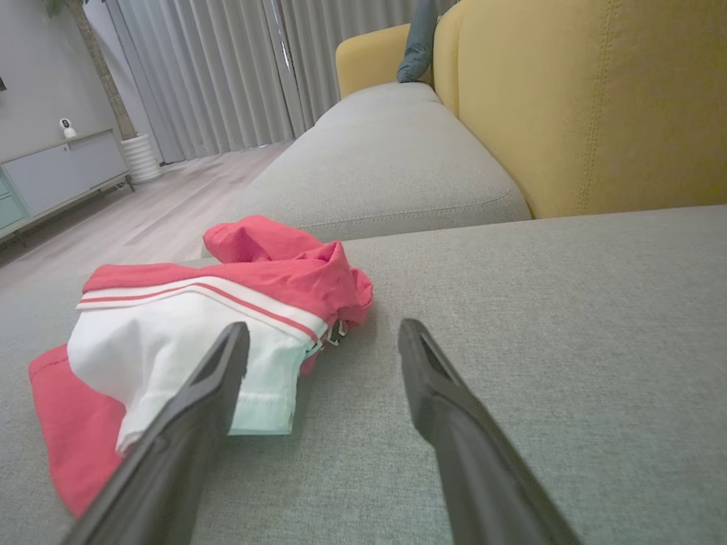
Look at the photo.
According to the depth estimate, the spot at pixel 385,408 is 20 cm from the camera.
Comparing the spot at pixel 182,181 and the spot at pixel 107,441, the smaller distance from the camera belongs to the spot at pixel 107,441.
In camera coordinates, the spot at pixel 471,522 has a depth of 6 cm.
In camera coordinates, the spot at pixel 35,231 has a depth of 233 cm.
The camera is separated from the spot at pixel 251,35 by 330 cm.
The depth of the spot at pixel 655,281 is 26 cm.
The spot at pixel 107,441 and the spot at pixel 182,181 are 306 cm apart.
